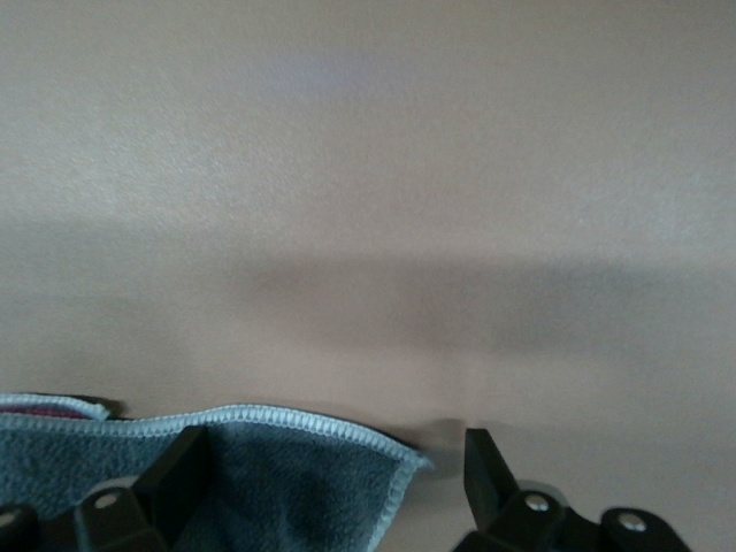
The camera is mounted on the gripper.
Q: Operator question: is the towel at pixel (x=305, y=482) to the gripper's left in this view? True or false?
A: true
